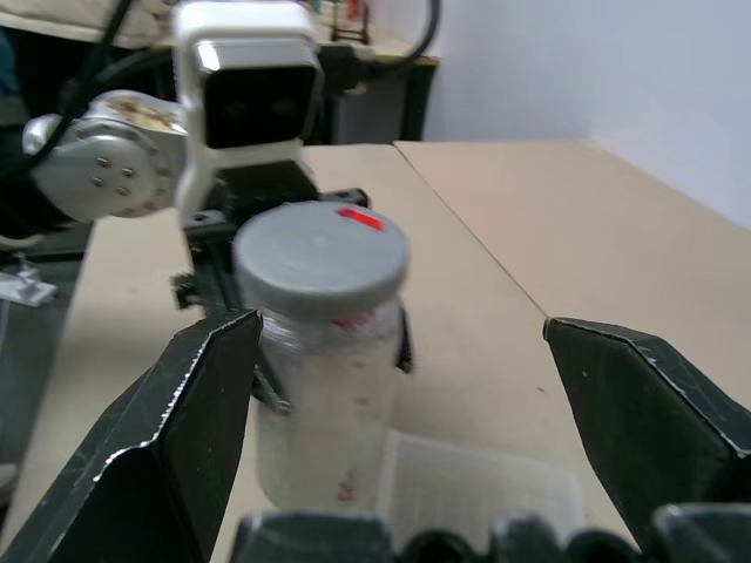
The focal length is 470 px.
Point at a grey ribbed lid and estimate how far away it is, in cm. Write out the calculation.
Location: (313, 260)
Opposite edges: (235, 260), (407, 260)
Size in the image = 407 - 235 = 172 px
Actual size ≈ 4.8 cm
Depth = focal length × actual size / size in the image = 470 × 4.8 / 172 = 13.1 cm
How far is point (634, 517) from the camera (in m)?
0.074
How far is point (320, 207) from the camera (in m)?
0.152
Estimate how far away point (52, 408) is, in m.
0.290
